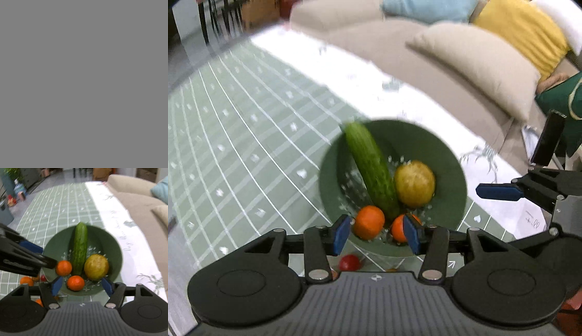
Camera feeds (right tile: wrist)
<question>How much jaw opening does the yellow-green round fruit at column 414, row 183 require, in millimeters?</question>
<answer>61 millimeters</answer>
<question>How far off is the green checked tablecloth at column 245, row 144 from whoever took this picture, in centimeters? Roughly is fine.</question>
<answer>32 centimeters</answer>
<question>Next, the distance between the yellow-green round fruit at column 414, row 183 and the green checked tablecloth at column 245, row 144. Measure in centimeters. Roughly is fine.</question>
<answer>33 centimeters</answer>
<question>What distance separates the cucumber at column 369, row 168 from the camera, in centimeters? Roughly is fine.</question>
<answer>25 centimeters</answer>
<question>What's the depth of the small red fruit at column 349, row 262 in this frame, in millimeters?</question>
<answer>236 millimeters</answer>
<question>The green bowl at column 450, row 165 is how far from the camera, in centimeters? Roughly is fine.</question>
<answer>27 centimeters</answer>
